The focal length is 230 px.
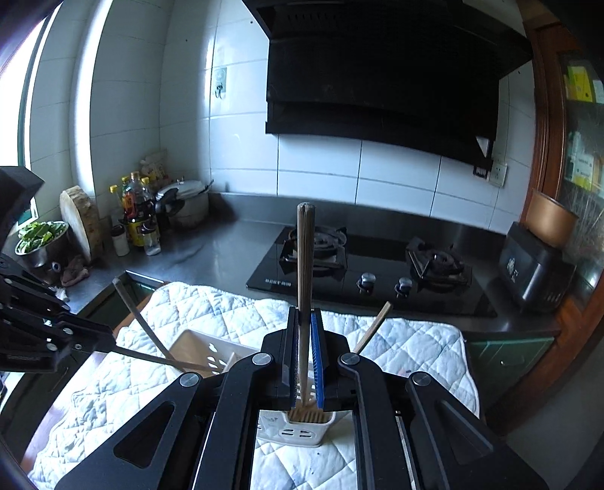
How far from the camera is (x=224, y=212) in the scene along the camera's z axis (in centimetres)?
102.0

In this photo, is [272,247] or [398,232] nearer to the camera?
[272,247]

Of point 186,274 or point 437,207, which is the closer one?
point 186,274

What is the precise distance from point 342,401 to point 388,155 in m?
0.912

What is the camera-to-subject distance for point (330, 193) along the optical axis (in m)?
0.920

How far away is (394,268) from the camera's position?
715mm

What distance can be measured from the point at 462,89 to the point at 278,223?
0.948 meters

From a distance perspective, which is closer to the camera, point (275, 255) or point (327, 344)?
point (327, 344)

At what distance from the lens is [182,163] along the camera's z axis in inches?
38.30

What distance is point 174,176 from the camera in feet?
3.326

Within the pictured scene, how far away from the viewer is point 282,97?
0.687 metres

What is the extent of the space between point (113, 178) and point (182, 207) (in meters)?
0.381

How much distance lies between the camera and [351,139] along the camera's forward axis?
2.612ft

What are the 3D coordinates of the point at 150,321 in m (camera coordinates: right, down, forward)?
(-0.338, 0.144, 0.427)

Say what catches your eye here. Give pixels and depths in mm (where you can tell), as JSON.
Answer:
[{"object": "light chopstick", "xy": [304, 264]}, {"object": "caddy", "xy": [211, 356], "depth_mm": 263}]

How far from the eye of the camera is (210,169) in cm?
96.7

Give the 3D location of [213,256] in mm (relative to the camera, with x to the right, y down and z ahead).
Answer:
(-289, -2, 734)

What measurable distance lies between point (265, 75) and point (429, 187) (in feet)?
2.650
